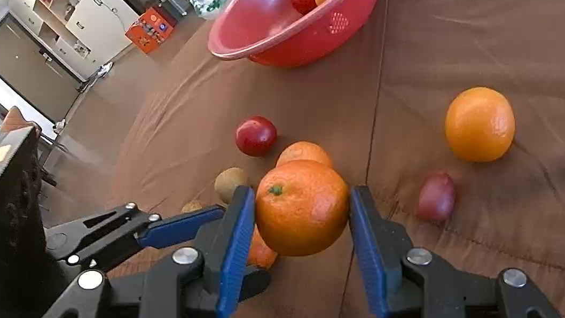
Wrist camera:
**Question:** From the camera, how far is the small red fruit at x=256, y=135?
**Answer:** 0.235 metres

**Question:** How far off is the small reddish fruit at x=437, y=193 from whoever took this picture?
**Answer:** 0.137 metres

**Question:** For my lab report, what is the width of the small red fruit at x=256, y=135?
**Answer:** 0.029 metres

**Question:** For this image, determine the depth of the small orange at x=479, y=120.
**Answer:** 0.131 metres

